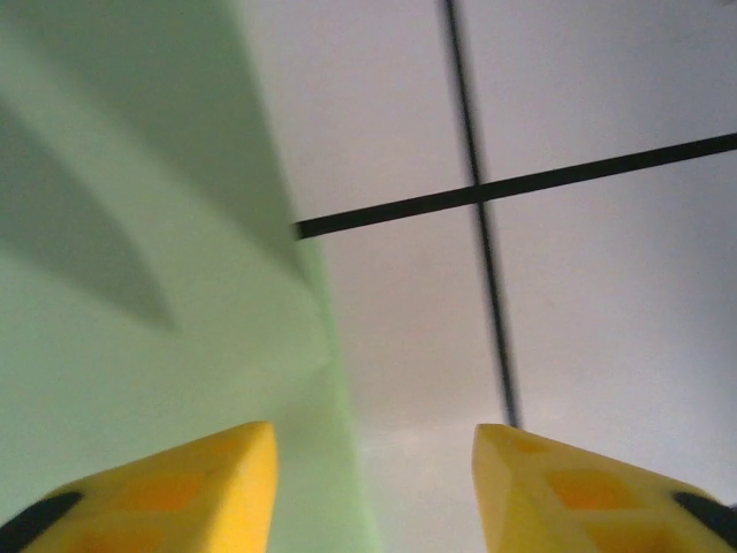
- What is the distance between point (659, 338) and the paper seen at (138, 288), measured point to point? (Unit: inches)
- Approximately 5.0 inches.
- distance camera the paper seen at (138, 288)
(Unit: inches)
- Approximately 4.1 inches.
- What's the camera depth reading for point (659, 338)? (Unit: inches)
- Approximately 4.6 inches.
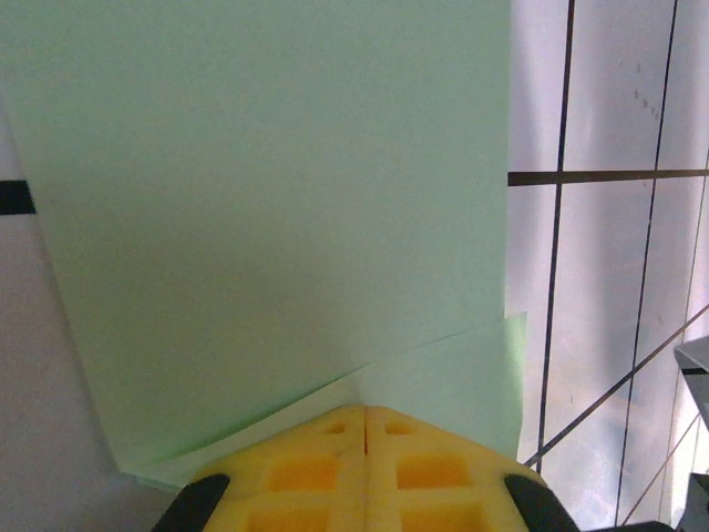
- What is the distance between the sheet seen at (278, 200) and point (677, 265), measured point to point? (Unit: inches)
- Approximately 10.7 inches.
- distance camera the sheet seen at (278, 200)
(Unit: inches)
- Approximately 2.9 inches.
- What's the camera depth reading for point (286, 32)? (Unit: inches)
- Approximately 2.8 inches.
